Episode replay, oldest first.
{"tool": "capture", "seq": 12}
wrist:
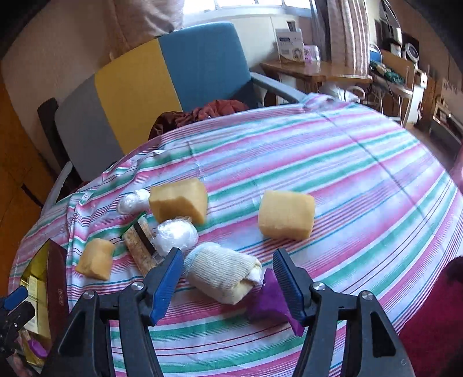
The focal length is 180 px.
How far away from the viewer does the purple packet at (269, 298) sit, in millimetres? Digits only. 148
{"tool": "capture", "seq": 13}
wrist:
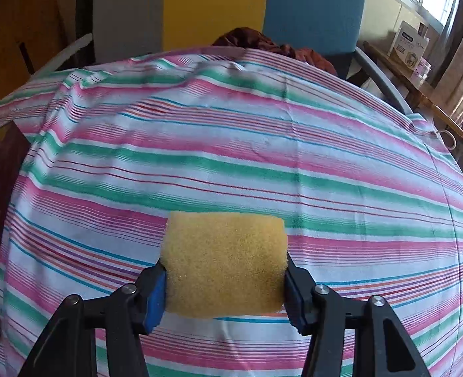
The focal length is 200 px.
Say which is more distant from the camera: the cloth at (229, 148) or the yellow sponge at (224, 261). cloth
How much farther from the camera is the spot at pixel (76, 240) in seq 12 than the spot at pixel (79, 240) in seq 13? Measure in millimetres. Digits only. 134
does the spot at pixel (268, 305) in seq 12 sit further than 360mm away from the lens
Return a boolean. false
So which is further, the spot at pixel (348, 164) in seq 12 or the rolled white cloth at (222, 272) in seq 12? spot at pixel (348, 164) in seq 12
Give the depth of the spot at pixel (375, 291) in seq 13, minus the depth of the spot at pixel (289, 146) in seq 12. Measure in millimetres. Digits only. -179
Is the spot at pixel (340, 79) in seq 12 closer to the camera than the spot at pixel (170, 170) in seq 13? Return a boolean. false
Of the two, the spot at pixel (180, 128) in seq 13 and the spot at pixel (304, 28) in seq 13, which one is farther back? spot at pixel (304, 28) in seq 13
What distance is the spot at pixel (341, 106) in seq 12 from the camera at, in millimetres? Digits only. 409
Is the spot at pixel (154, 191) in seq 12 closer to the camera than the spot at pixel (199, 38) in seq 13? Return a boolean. true
